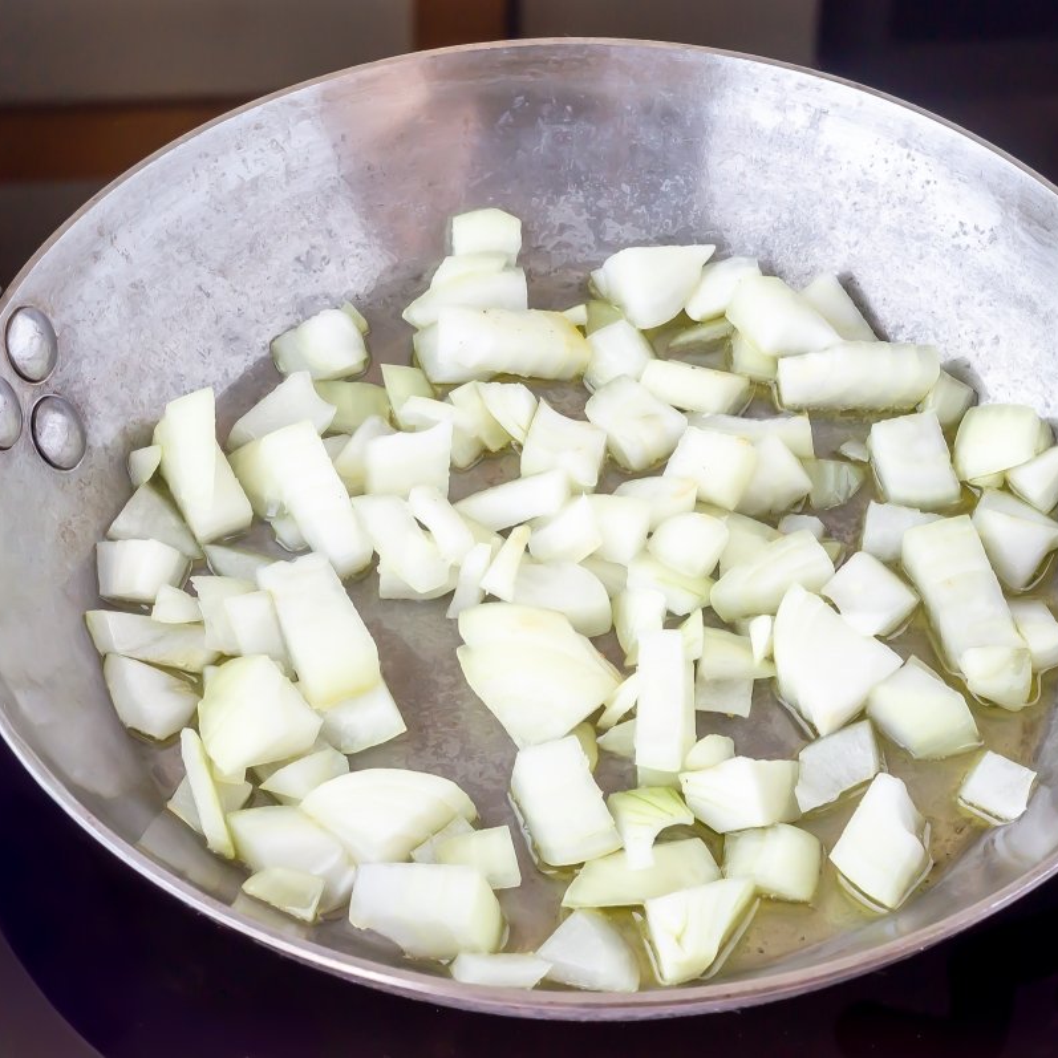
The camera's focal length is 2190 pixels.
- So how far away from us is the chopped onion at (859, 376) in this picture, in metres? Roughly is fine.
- Looks like 0.39 m.
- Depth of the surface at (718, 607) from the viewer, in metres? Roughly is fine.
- Roughly 0.37 m.
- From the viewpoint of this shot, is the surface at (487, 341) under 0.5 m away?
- yes
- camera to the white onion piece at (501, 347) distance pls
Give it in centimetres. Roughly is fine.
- Depth: 39 cm.
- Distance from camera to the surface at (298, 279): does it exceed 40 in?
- no
